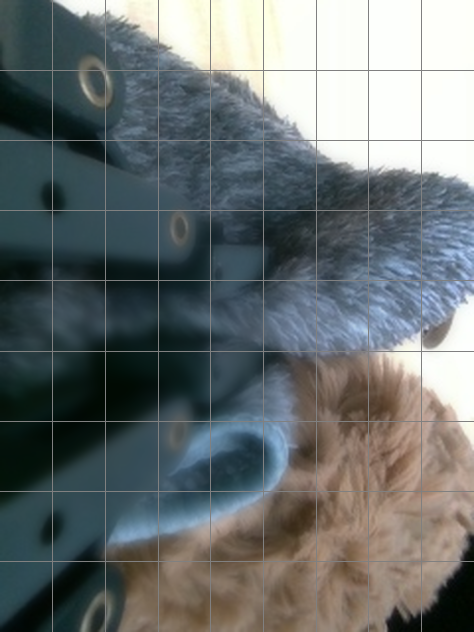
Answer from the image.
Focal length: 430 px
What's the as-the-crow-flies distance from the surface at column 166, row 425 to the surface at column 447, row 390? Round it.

0.44 metres.

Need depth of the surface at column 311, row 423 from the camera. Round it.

0.11 metres.

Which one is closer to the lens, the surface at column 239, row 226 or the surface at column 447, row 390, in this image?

The surface at column 239, row 226.

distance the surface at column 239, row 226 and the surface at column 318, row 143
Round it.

0.16 metres.

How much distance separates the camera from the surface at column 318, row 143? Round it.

0.24 metres.

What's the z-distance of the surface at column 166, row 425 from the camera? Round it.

0.07 metres.

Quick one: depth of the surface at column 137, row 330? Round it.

0.09 metres.

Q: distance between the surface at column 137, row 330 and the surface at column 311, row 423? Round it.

0.05 metres.

